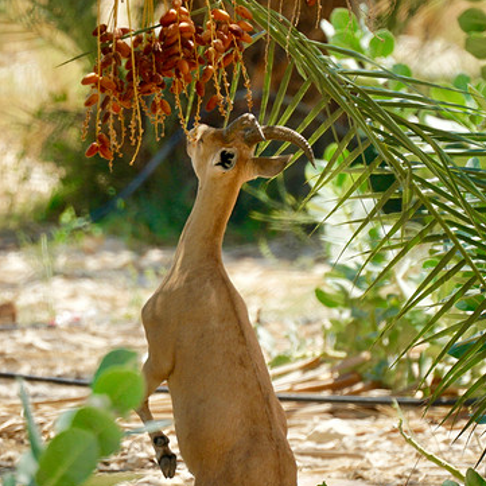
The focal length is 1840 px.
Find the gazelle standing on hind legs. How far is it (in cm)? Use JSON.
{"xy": [225, 385], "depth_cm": 413.5}
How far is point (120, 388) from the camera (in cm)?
284.0
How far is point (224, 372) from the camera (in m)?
4.14
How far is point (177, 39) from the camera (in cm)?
382.2
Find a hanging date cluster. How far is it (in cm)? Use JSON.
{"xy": [163, 70], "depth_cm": 387.4}
